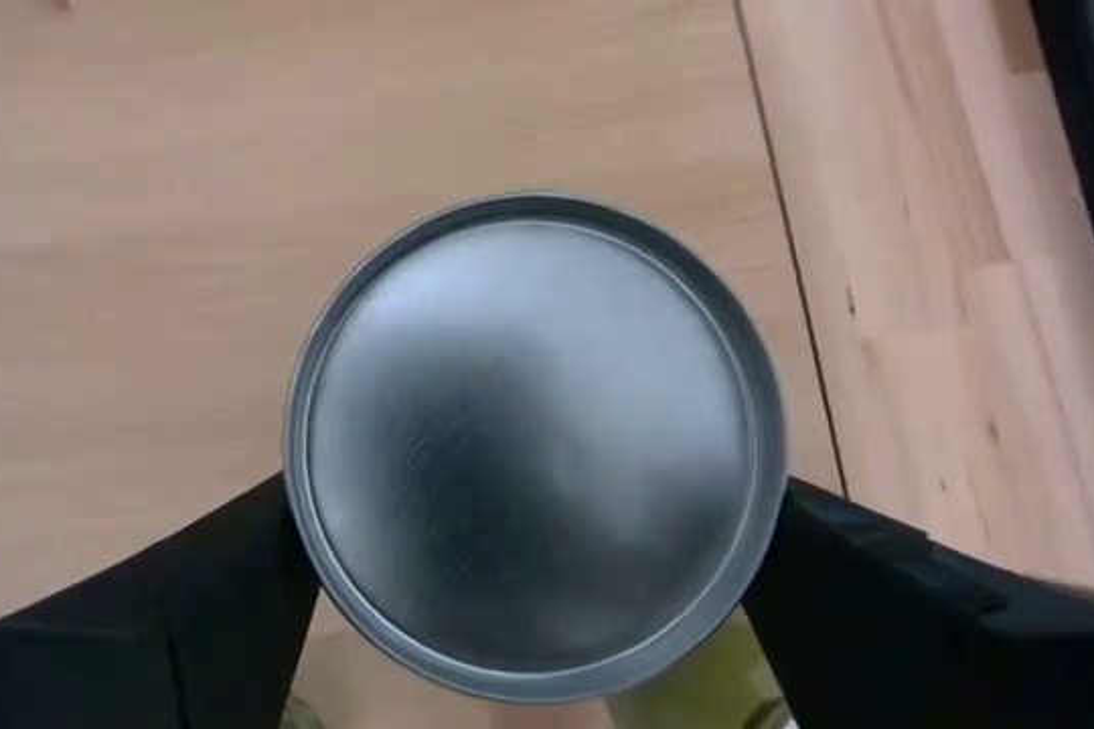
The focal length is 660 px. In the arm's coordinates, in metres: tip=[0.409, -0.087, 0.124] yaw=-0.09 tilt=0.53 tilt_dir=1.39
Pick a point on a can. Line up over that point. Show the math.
Can: at (531, 446)
Where the gripper would land: (533, 479)
Gap right in the image ≈ -0.003 m
Gap up in the image ≈ 0.005 m
Image right, in the arm's axes = (cos(yaw), sin(yaw)) = (cos(-0.09), sin(-0.09)) = (0.996, -0.090)
Image up, in the arm's axes = (-sin(yaw), cos(yaw)) = (0.090, 0.996)
Move = gap right × image right + gap up × image up = -0.003 × (0.996, -0.090) + 0.005 × (0.090, 0.996) = (-0.003, 0.005) m
New position = tip + move = (0.409, -0.087) + (-0.003, 0.005) = (0.406, -0.082) m
Distance to move = √((-0.003)² + 0.005²) = 0.006 m
Already lined up (within 0.02 m)? 0.006 < 0.02, so yes
